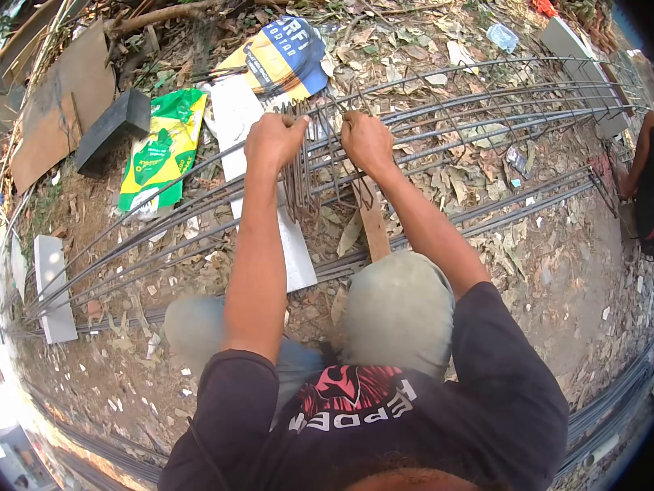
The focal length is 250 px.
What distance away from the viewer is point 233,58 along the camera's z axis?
681 millimetres

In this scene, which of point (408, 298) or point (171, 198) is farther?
point (171, 198)

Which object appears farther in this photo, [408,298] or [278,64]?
[278,64]

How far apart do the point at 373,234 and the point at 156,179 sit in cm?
68.9

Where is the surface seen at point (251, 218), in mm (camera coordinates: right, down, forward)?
(-98, -36, 316)

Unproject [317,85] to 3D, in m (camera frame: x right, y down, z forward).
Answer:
(-0.022, -0.493, 0.665)

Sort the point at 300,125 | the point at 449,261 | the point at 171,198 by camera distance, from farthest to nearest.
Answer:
the point at 171,198, the point at 300,125, the point at 449,261

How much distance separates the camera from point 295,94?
679 mm

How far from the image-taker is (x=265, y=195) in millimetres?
317

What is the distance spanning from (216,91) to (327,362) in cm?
73.3

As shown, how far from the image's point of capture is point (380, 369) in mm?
278

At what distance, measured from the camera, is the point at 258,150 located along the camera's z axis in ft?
1.046

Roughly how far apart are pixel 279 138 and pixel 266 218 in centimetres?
11.4

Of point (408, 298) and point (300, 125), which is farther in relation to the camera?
point (300, 125)

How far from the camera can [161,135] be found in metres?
0.737

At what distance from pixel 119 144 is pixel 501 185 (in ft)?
4.767

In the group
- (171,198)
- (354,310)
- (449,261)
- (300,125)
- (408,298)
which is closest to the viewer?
(408,298)

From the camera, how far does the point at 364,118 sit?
0.391 meters

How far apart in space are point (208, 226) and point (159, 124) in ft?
1.569

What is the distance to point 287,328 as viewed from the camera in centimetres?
68.0

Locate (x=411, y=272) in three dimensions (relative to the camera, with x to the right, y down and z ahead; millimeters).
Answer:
(94, 30, 267)

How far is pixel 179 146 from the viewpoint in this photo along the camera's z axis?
0.716m

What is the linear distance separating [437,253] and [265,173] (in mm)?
260
